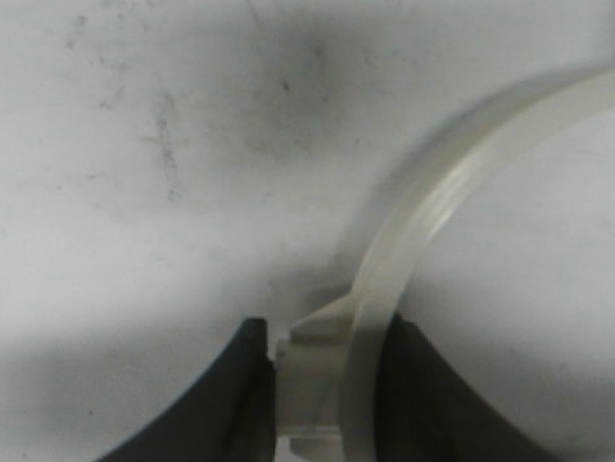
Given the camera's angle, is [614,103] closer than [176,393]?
Yes

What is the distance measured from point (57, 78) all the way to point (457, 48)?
0.261 feet

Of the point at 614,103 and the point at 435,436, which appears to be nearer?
the point at 435,436

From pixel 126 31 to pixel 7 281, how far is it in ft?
0.19

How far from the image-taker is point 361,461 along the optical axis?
0.12 m

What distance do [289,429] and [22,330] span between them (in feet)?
0.20

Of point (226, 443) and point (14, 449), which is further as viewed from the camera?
point (14, 449)

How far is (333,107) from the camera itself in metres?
0.13

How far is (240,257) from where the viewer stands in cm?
13.2

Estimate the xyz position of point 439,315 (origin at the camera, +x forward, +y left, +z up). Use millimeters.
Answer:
(134, -28, -18)

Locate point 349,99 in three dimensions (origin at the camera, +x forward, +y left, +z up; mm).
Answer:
(126, -9, 27)

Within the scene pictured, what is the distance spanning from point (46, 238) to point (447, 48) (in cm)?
9.0

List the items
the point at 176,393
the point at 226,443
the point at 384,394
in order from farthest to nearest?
the point at 176,393, the point at 384,394, the point at 226,443

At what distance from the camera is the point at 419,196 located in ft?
0.37

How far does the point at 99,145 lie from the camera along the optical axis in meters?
0.13

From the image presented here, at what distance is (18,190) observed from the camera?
130 millimetres

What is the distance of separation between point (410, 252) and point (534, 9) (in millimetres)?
55

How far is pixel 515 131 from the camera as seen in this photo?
11.2cm

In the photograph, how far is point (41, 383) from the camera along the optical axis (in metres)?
0.14

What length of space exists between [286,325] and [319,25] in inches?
2.44

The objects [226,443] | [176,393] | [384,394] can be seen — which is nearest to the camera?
[226,443]

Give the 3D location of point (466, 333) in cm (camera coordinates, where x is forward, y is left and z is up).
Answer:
(13.4, -3.4, -2.2)

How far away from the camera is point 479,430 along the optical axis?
0.08m
